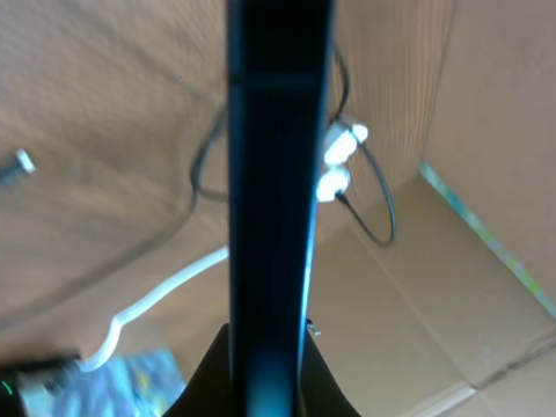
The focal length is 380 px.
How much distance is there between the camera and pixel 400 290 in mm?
919

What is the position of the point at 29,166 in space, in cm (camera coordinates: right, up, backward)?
(-18.8, 3.2, -26.9)

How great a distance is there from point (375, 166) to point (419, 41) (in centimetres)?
28.8

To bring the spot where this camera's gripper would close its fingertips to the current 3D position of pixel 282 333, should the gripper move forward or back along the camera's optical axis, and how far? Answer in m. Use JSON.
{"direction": "back", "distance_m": 0.036}

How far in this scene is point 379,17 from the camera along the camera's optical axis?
14.68 inches

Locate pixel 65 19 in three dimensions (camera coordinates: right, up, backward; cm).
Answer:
(-12.2, 10.9, -20.5)

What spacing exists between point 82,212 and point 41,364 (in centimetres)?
38.2

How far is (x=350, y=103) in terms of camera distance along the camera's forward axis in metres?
0.476

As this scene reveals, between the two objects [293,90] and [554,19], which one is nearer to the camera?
[293,90]

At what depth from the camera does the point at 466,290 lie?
0.885 meters

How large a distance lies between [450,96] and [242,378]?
613 millimetres

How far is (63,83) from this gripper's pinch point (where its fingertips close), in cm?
22.5

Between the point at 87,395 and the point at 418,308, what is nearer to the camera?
the point at 418,308

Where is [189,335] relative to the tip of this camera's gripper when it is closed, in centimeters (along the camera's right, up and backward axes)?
(-22.8, -30.3, -88.6)

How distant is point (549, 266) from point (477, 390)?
31.3 centimetres

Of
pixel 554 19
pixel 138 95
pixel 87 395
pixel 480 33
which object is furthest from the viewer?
pixel 87 395

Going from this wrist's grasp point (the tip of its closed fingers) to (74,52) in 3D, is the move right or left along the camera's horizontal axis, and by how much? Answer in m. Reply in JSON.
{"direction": "left", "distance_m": 0.118}

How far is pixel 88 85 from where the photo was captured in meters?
0.246

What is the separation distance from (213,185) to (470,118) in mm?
394

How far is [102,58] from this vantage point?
0.780 feet

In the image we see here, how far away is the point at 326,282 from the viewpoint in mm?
970

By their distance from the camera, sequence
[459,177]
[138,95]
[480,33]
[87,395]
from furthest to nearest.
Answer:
[87,395] > [459,177] > [480,33] > [138,95]

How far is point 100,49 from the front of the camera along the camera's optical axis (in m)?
0.232

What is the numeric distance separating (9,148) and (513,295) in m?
0.959

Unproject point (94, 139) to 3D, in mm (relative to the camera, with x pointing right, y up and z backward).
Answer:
(-145, 54, -285)

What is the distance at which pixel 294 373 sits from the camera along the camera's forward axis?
0.205 feet

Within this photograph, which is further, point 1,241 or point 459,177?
point 459,177
